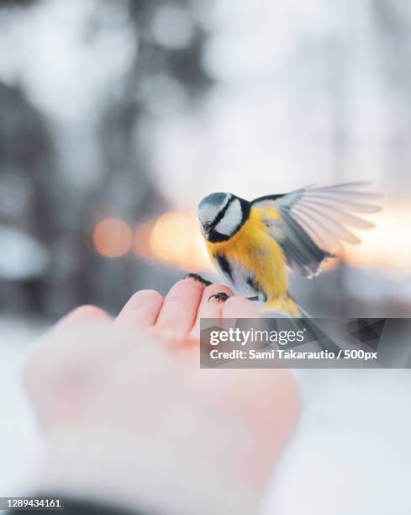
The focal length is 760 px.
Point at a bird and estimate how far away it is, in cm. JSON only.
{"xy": [281, 238], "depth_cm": 35.0}
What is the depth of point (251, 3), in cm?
38.9
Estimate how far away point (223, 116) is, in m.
0.430
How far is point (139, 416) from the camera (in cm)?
30.5
